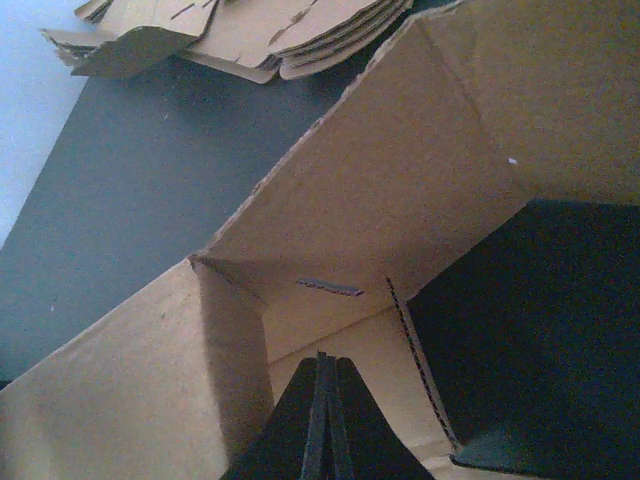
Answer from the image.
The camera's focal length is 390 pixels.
Q1. Depth reading at the spot at (115, 104) (centimetres)? Answer in a sentence.
A1. Judging by eye, the spot at (115, 104) is 40.4 cm from the camera.

Q2. How far away does the spot at (137, 385) sit from the point where this was shot (centimetres)? Answer in a sentence.
A2. The distance from the camera to the spot at (137, 385) is 8.1 cm.

Q3. Tell me the distance from the viewpoint to the spot at (64, 324). Measure in centimetres. Answer in a sentence.
A3. Along the camera's viewing axis, the spot at (64, 324) is 32.7 cm out.

Q4. Find the real distance, not the image one, between the spot at (115, 104) and the spot at (550, 396). Measure in centimetres. Answer in a sentence.
A4. A string stretched from the spot at (115, 104) to the spot at (550, 396) would measure 44.4 cm.

